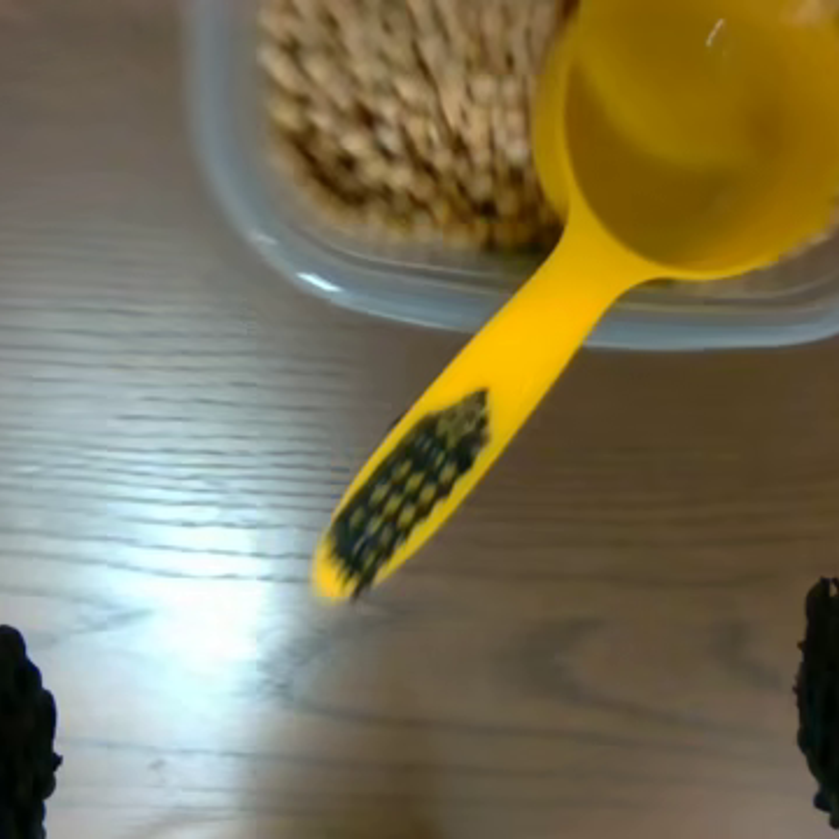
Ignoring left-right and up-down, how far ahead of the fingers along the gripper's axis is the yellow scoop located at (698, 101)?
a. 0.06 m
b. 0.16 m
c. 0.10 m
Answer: c
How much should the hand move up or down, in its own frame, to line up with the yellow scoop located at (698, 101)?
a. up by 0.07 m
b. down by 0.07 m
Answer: a
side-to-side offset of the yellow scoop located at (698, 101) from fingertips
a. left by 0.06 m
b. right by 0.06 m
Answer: b
